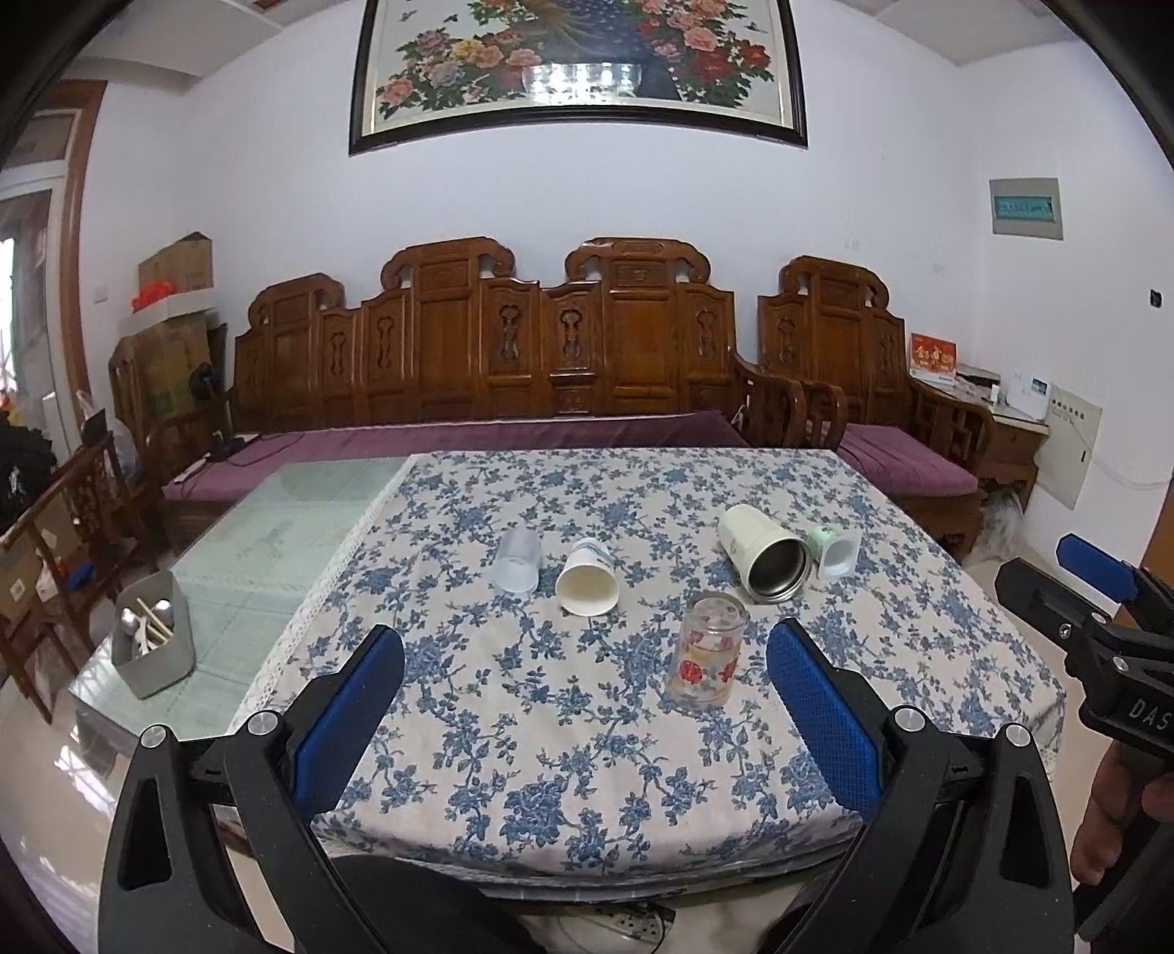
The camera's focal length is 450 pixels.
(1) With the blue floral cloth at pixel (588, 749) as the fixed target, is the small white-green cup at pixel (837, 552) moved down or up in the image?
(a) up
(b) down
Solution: b
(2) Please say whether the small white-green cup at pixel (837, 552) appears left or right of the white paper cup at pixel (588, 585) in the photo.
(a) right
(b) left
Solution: a
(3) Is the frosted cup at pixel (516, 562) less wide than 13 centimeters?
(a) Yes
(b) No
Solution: a
